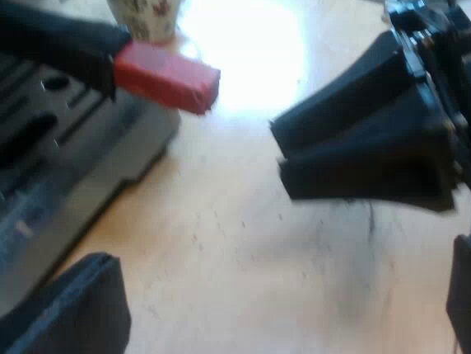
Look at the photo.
What's nearer the camera in this picture, the red block or the wooden table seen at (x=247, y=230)? Answer in a sentence. -> Depth-wise, of the red block and the wooden table, the nearer is the red block.
Quick question, how long is the red block? Round it. Answer in a sentence. -> Taking its longest dimension, the red block measures about 5 cm.
In this image, is the red block narrower than 3.9 cm? (yes/no) -> Yes.
how far is it the wooden table to the red block seen at (x=165, y=81)
Round it. Answer in a sentence. -> The actual distance between the wooden table and the red block is close to 16 cm.
